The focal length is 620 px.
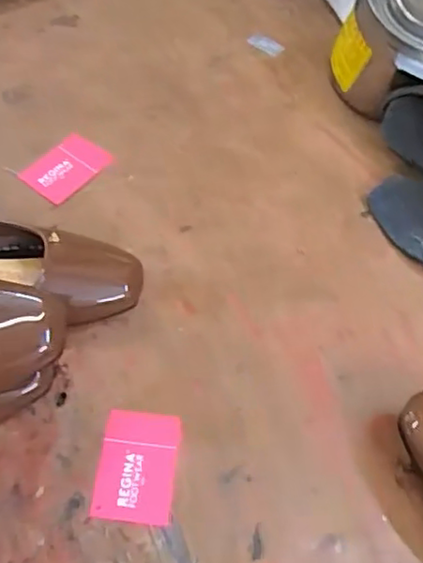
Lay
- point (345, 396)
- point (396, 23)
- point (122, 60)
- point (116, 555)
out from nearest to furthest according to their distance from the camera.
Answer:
point (116, 555), point (345, 396), point (396, 23), point (122, 60)

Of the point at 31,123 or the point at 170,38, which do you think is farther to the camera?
the point at 170,38

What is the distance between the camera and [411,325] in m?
0.52

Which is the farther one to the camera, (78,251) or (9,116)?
(9,116)

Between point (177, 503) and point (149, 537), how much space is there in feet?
0.09

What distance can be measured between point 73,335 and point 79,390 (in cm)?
4.6

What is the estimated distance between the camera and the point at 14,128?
602 millimetres

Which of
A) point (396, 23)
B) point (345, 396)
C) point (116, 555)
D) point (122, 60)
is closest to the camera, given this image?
point (116, 555)

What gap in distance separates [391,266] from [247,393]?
17.9 cm

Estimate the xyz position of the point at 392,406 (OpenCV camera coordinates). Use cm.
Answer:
(13.7, 9.4, 48.4)

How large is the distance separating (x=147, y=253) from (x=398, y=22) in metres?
0.33

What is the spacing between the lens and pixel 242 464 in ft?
1.49

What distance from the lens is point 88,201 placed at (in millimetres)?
565

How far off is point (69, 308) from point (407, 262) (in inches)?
11.59

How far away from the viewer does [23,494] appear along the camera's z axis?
0.43 metres

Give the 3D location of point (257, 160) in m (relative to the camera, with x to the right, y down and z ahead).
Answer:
(0.045, -0.117, 0.596)

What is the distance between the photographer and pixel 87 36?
2.254 feet

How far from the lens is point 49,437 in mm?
447

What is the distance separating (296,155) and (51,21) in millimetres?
336

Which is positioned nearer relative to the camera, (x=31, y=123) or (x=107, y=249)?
(x=107, y=249)

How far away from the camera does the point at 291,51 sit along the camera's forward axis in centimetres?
68.0

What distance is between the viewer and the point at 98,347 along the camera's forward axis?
48.9 centimetres

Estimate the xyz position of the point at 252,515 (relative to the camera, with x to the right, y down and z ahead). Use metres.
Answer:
(0.028, 0.159, 0.438)
